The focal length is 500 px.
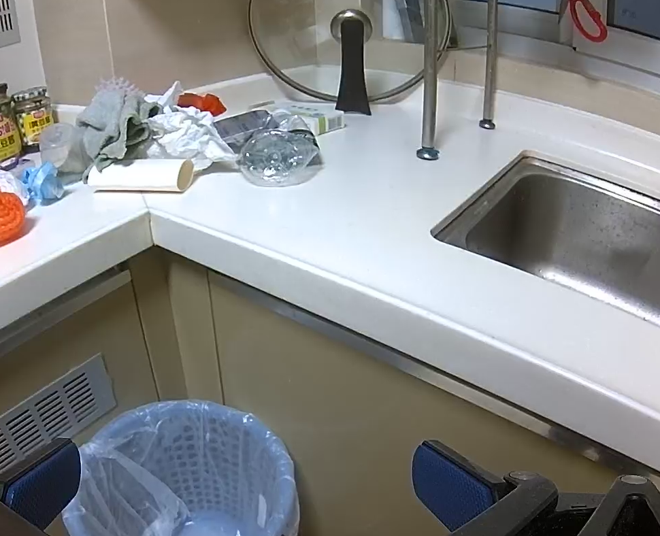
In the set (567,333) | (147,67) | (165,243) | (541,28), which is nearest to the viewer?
(567,333)

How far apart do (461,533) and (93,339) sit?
19.32 inches

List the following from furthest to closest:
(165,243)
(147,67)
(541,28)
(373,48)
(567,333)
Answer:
(373,48), (541,28), (147,67), (165,243), (567,333)

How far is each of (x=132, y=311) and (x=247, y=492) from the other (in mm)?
270

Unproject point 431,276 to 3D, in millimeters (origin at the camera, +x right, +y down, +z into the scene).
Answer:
(77, 5, 380)

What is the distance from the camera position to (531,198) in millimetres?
681

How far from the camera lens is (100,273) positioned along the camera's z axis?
46.5 centimetres

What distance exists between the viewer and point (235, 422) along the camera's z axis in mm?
560

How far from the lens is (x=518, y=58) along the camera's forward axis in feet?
2.61

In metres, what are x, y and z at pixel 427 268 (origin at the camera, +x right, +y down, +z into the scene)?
(0.076, -0.001, 0.391)

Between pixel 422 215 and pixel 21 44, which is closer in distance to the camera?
pixel 422 215

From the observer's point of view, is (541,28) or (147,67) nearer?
(147,67)

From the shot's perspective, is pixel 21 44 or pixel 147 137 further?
pixel 21 44

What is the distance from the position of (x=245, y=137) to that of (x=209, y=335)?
23.9 centimetres

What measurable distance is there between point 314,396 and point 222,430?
166 mm

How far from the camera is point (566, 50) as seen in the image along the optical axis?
770mm

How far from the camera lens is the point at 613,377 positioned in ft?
0.93

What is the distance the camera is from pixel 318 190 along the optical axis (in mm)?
521

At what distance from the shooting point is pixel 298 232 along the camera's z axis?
0.43 m

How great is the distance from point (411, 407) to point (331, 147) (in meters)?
0.38

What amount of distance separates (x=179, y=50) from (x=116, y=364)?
47.0 centimetres

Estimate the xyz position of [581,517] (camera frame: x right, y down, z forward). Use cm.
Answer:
(4.8, 4.3, 7.6)

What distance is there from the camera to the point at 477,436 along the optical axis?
360mm
